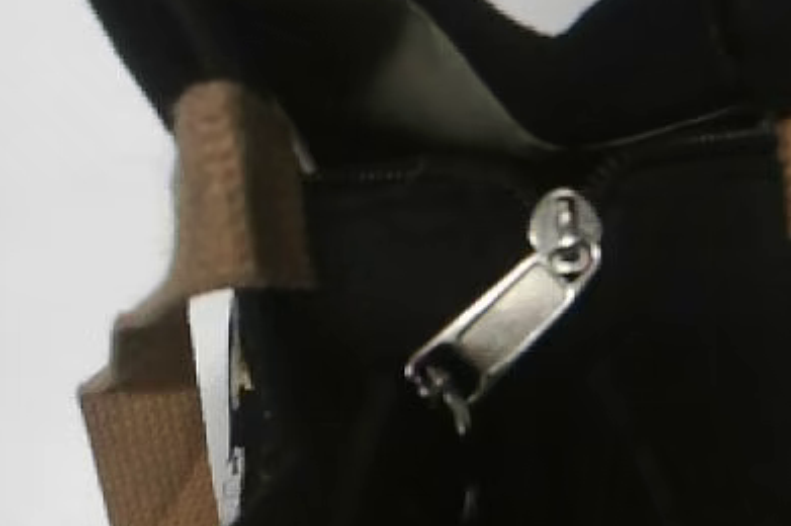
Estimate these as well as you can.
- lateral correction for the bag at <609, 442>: right
